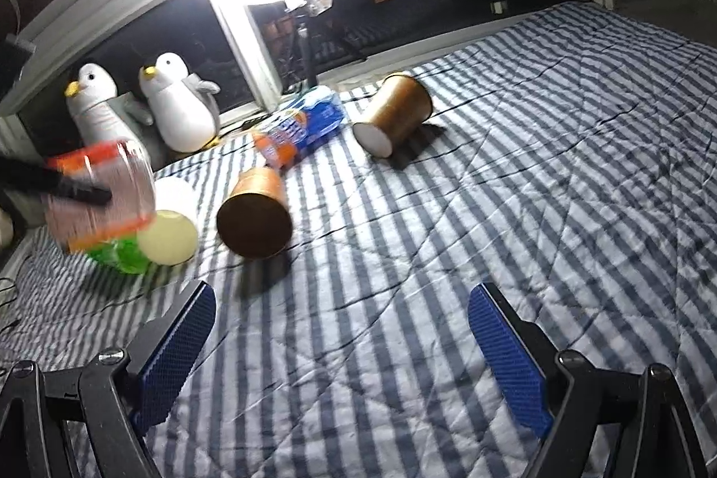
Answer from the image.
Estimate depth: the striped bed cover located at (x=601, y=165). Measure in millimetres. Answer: 269
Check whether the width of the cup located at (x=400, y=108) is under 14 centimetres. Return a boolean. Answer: True
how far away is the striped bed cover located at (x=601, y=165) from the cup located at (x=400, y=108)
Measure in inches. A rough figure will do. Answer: 9
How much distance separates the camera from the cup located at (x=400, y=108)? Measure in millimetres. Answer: 382
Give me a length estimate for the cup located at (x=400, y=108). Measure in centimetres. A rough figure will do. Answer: 10
